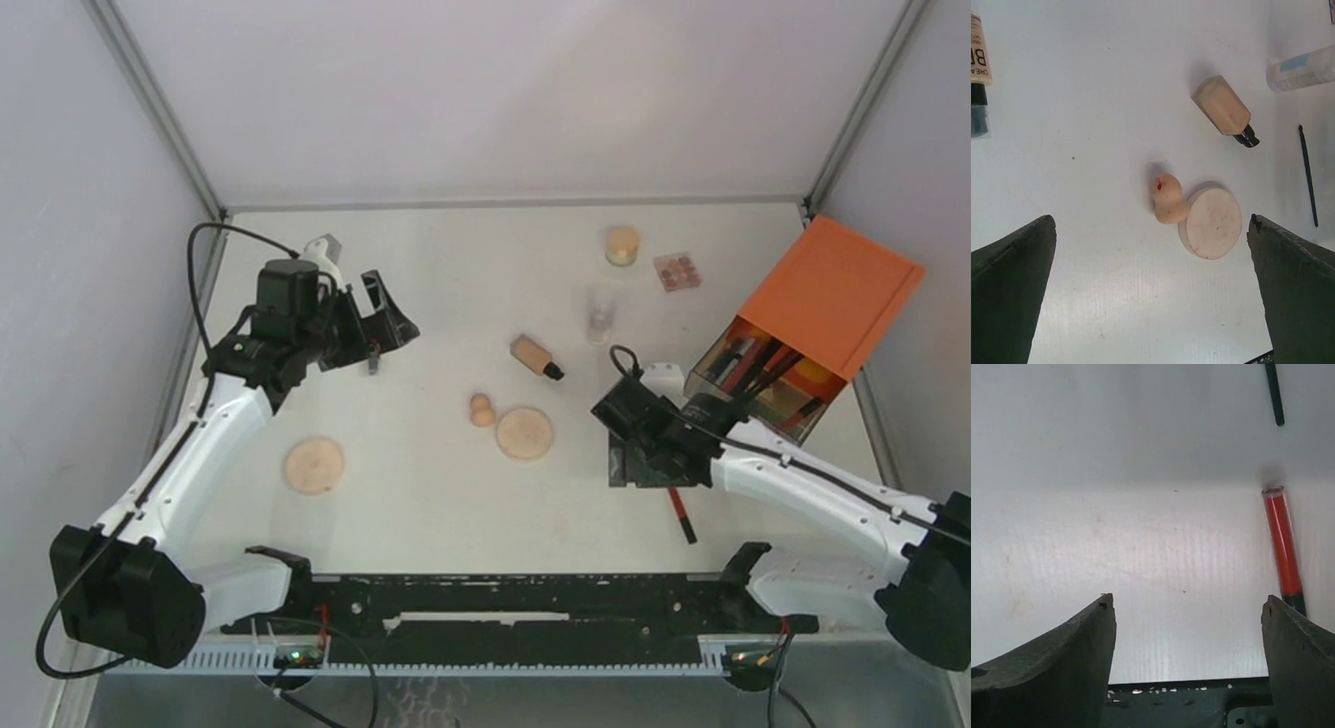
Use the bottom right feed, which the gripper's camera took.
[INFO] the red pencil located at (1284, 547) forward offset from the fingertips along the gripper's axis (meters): 0.059
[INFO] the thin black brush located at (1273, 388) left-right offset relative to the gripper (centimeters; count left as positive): -4.2
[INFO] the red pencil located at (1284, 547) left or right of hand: right
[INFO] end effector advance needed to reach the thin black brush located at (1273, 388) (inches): 4.1
